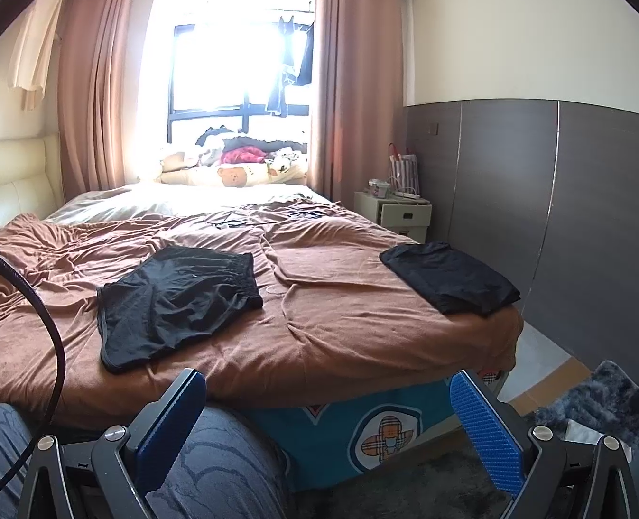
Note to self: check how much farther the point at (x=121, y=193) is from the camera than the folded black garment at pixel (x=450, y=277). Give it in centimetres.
91.9 centimeters

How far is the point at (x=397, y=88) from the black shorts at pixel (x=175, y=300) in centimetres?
221.0 centimeters

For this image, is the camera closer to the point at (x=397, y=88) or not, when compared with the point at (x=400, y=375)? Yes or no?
No

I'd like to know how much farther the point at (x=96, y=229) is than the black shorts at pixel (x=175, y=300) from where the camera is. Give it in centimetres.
57.7 centimeters

